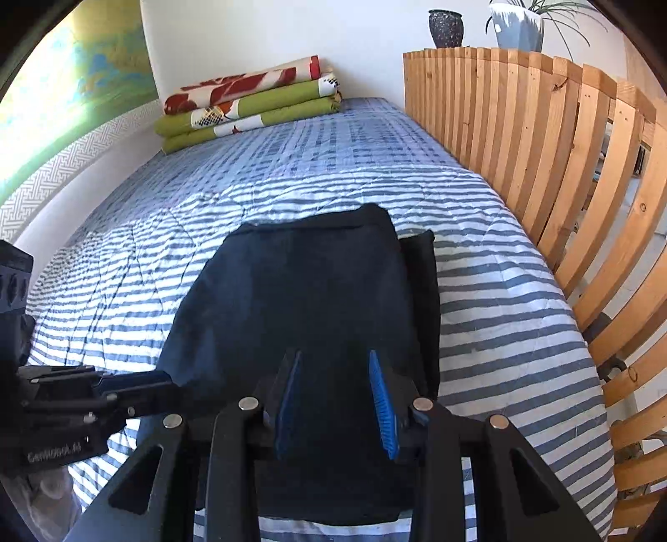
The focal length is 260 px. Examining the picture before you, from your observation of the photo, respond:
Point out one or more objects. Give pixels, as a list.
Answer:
- potted plant (521, 25)
- wooden slatted rail (562, 175)
- dark vase (446, 27)

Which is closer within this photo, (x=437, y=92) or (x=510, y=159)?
(x=510, y=159)

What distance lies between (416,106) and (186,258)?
86.5 centimetres

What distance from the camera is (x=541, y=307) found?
20.3cm

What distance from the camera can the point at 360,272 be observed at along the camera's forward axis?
0.190 meters

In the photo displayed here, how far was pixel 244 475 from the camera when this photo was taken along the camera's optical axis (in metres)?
0.048

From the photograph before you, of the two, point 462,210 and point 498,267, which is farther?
point 462,210

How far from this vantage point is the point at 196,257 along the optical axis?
0.324 meters

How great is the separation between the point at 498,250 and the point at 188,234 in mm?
450

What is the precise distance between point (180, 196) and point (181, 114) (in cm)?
70.8

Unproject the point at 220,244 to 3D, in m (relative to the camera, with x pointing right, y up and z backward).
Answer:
(-0.160, 0.063, -0.334)

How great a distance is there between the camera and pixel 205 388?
148 mm

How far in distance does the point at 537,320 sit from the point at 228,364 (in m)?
0.278

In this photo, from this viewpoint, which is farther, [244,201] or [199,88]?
[199,88]

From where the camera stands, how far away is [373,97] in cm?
114.3

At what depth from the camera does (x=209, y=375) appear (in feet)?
0.517

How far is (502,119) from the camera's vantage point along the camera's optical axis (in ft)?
0.950

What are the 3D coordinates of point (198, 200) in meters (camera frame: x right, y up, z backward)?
(-0.275, 0.179, -0.451)
